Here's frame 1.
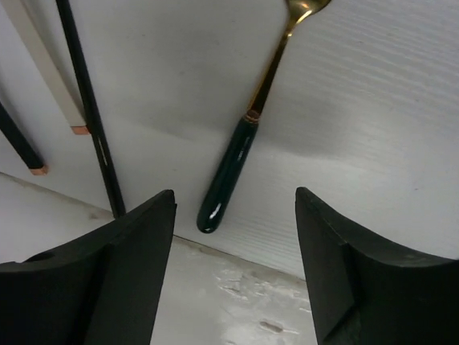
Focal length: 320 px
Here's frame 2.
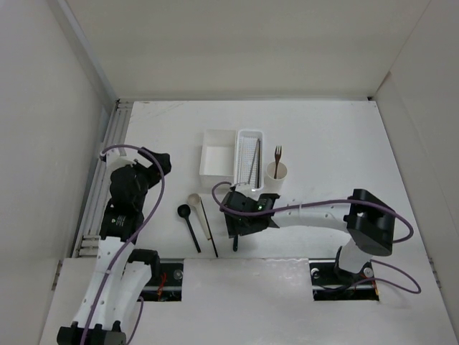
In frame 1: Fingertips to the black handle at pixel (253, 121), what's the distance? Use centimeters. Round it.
4 centimeters

